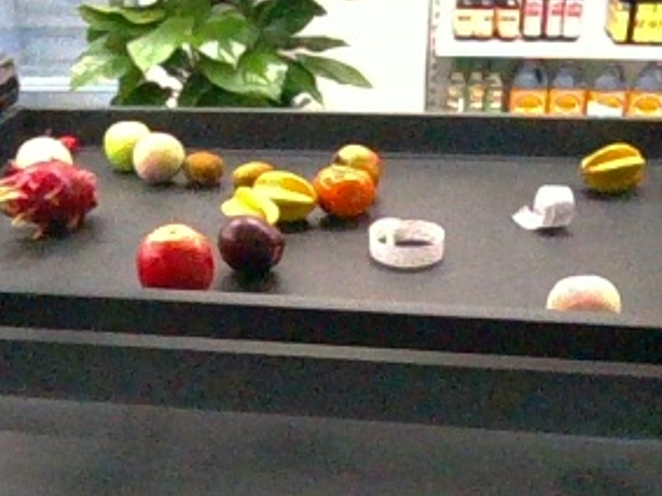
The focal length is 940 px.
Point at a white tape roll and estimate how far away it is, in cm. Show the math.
Pixel: (401, 242)
Opposite edges: (370, 243), (443, 243)
Apparent span = 443 − 370 = 73 px
Actual span ≈ 9.3 cm
Depth = focal length × actual span / apparent span = 940 × 9.3 / 73 = 119.8 cm
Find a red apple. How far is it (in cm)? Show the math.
Pixel: (176, 258)
Opposite edges: (139, 256), (214, 256)
Apparent span = 214 − 139 = 75 px
Actual span ≈ 8.7 cm
Depth = focal length × actual span / apparent span = 940 × 8.7 / 75 = 109.0 cm
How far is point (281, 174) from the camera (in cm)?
132.0
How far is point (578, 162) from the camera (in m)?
1.509
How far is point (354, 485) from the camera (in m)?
0.807
